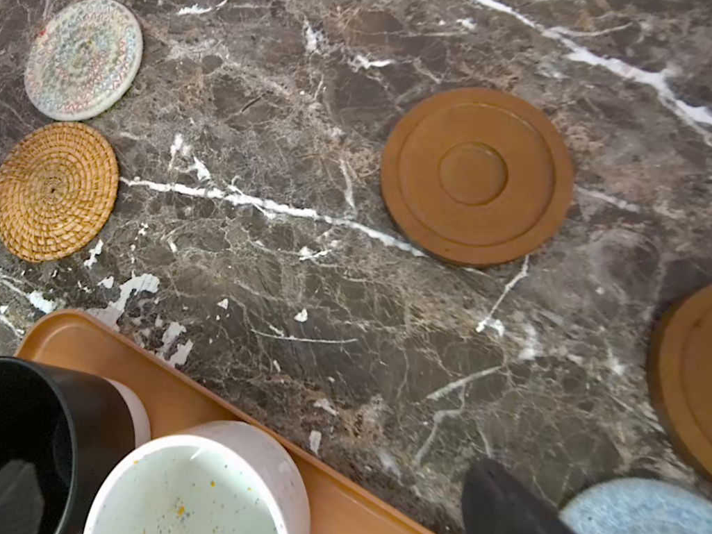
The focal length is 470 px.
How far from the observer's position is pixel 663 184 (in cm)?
32.0

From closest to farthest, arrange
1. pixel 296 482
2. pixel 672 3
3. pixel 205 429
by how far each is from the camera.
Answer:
1. pixel 205 429
2. pixel 296 482
3. pixel 672 3

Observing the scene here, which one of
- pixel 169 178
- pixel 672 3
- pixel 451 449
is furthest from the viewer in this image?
pixel 672 3

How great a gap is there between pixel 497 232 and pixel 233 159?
0.576 feet

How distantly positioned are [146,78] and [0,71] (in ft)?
0.468

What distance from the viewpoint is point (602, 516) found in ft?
0.920

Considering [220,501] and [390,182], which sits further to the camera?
[390,182]

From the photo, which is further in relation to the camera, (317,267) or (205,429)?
(317,267)

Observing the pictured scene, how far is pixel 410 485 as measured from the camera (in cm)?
28.5

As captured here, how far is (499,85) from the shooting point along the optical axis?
0.333m

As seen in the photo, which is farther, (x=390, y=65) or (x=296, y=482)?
(x=390, y=65)

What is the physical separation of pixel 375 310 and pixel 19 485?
0.234 m

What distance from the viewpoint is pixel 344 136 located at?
325 millimetres

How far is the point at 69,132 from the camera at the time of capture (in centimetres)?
32.0

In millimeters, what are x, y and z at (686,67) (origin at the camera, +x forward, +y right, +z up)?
(335, 197, 119)

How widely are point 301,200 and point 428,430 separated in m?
0.150

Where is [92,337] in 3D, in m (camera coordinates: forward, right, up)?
(0.292, -0.178, -0.046)

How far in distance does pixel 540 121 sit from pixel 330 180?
13.2 centimetres

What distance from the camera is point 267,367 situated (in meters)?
0.295

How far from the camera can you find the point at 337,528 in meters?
0.276

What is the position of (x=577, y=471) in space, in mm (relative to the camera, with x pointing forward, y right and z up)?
(290, 110, -98)

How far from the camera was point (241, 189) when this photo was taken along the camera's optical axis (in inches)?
12.46

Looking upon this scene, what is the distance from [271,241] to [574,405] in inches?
7.47
